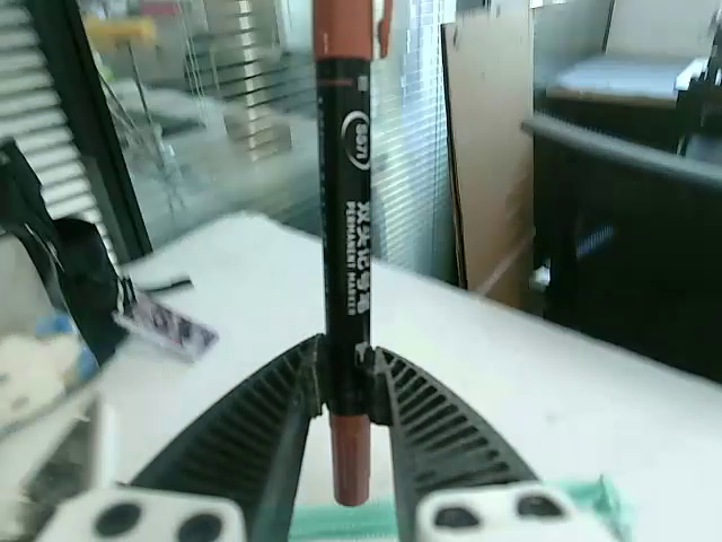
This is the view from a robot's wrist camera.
Query: Could you figure out which of the marker at <348, 169> and pixel <670, 253> is farther away?
Options: the marker at <348, 169> | pixel <670, 253>
Result: pixel <670, 253>
Query: Could you figure out which of pixel <654, 137> and pixel <362, 398> is farther away?
Options: pixel <362, 398> | pixel <654, 137>
Result: pixel <654, 137>
Query: Could you figure out which of pixel <380, 436> and pixel <489, 124> is farther away?
Options: pixel <489, 124> | pixel <380, 436>
Result: pixel <489, 124>
Query: Could you figure out which of pixel <169, 216> and pixel <55, 312> is farther away?
Options: pixel <169, 216> | pixel <55, 312>
Result: pixel <169, 216>
Query: Distance of the marker at <348, 169> relative to pixel <380, 436>?
Options: 25 inches | 8 inches | 14 inches
Result: 14 inches
Query: Pixel <489, 124> is how far from pixel <654, 137>?
Options: 19 inches | 9 inches | 13 inches
Result: 19 inches
